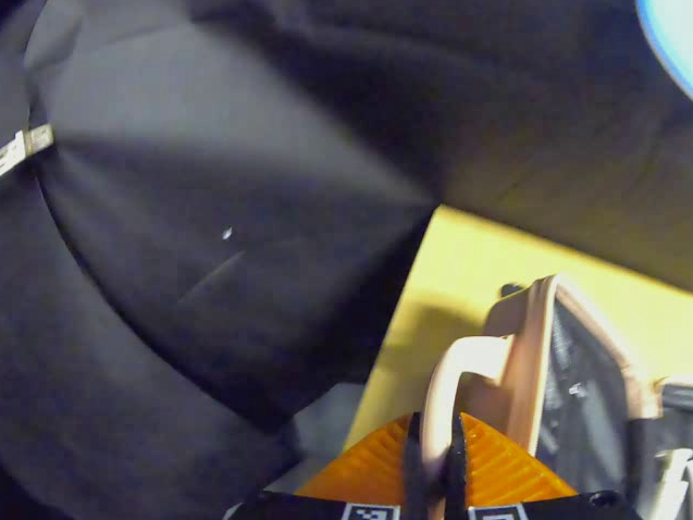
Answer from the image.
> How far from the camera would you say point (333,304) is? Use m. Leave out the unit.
0.576
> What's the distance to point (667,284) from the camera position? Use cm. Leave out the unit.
38.3
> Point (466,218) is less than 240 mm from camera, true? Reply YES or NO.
NO.
